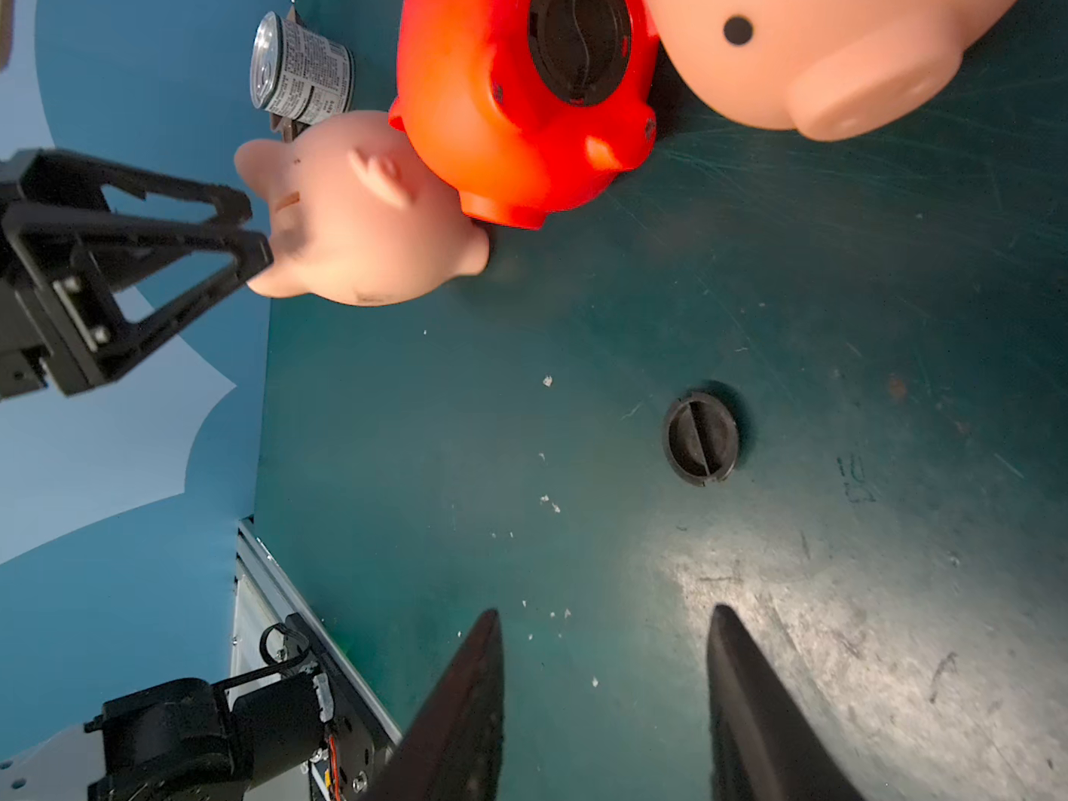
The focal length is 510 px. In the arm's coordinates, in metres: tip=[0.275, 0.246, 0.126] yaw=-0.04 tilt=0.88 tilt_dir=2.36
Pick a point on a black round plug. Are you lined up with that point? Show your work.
Black round plug: at (579, 31)
Where the gripper would land, going straight down: (812, 537)
Offset right in the picture ≈ -0.059 m
Offset up in the picture ≈ 0.174 m
Picture right, in the arm's axes = (cos(yaw), sin(yaw)) = (cos(-0.04), sin(-0.04)) = (0.999, -0.040)
Picture up, in the arm's axes = (-sin(yaw), cos(yaw)) = (0.040, 0.999)
Move = offset right × picture right + offset up × picture up = -0.059 × (0.999, -0.040) + 0.174 × (0.040, 0.999) = (-0.052, 0.176) m
Goal = tip + move = (0.275, 0.246) + (-0.052, 0.176) = (0.223, 0.422) m
Distance to move = √((-0.052)² + 0.176²) = 0.184 m
Lined up (within 0.02 m)? 0.184 ≥ 0.02, so no
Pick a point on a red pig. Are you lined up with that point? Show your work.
Red pig: at (496, 129)
Where the gripper would land, going straight down: (812, 537)
Offset right in the picture ≈ -0.086 m
Offset up in the picture ≈ 0.141 m
Picture right, in the arm's axes = (cos(yaw), sin(yaw)) = (cos(-0.04), sin(-0.04)) = (0.999, -0.040)
Picture up, in the arm's axes = (-sin(yaw), cos(yaw)) = (0.040, 0.999)
Move = offset right × picture right + offset up × picture up = -0.086 × (0.999, -0.040) + 0.141 × (0.040, 0.999) = (-0.080, 0.144) m
Goal = tip + move = (0.275, 0.246) + (-0.080, 0.144) = (0.195, 0.390) m
Distance to move = √((-0.080)² + 0.144²) = 0.165 m
Lined up (within 0.02 m)? 0.165 ≥ 0.02, so no
